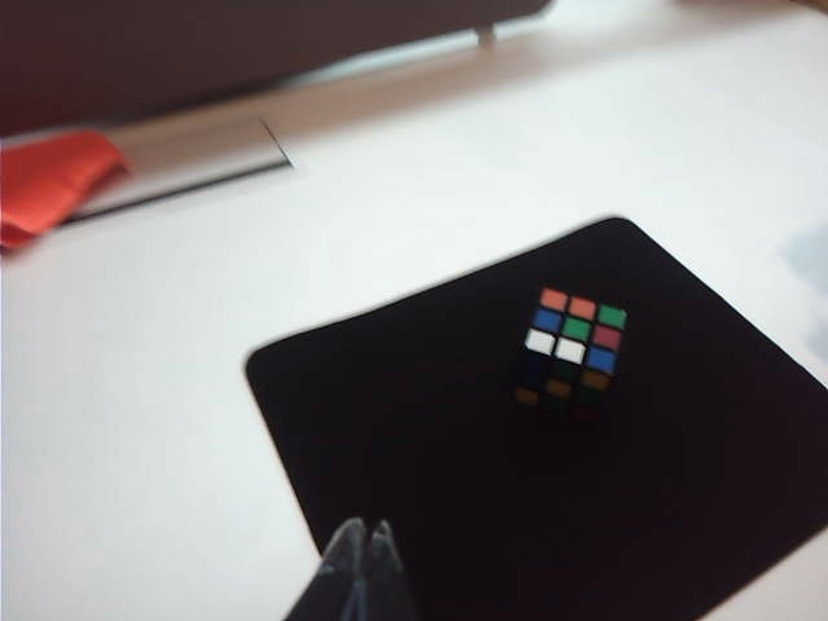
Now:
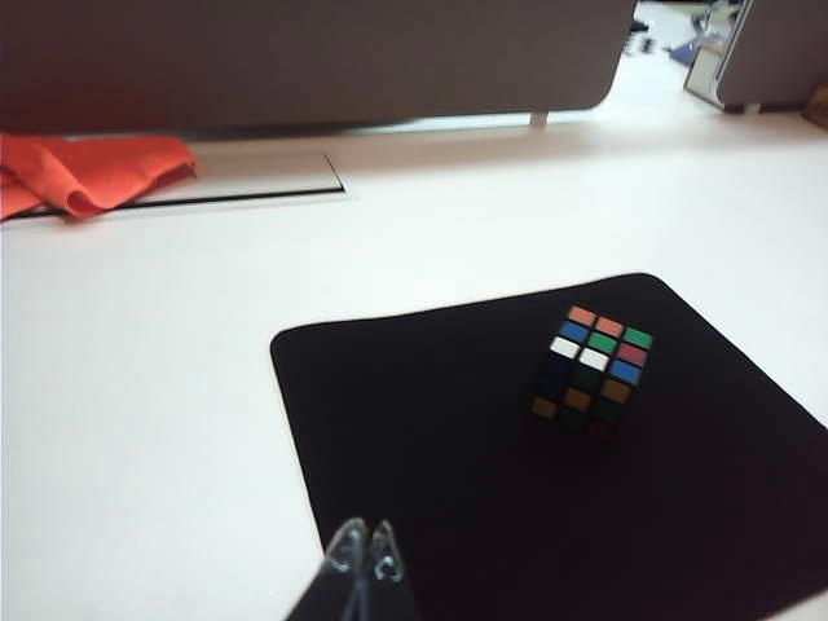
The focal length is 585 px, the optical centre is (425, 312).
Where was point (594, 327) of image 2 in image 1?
[567, 312]
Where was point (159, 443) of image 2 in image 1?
[148, 501]
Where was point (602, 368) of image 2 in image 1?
[579, 359]
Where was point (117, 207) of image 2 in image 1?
[51, 227]
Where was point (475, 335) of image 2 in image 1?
[449, 321]
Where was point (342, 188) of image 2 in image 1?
[287, 160]
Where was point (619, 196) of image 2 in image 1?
[581, 121]
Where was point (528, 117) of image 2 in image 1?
[473, 34]
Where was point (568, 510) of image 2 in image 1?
[560, 503]
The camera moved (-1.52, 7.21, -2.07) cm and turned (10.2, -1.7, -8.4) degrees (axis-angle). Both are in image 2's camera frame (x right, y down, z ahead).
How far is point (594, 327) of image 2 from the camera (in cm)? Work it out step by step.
In image 1: (567, 312)
Lens distortion: small
Corrected for the turn = (567, 312) rotated by (-10.2, 1.7, 8.4) degrees = (579, 440)
Shift in y = 440 - 327 = 113 px
Pixels from centre = 440 - 312 = 128 px
Depth = (focal length * move down - pixels from centre * move ahead) / shift = (585 * 7.21 - 128 * (-2.07)) / 113 = (4217.85 - (-264.96)) / 113 = 4482.81 / 113 = 39.7 cm
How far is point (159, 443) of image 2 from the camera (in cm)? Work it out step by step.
In image 1: (148, 501)
Lens distortion: small
Corrected for the turn = (148, 501) rotated by (-10.2, 1.7, 8.4) degrees = (117, 575)
Shift in y = 575 - 443 = 132 px
Pixels from centre = 575 - 312 = 263 px
Depth = (focal length * move down - pixels from centre * move ahead) / shift = (585 * 7.21 - 263 * (-2.07)) / 132 = (4217.85 - (-544.41)) / 132 = 4762.26 / 132 = 36.1 cm
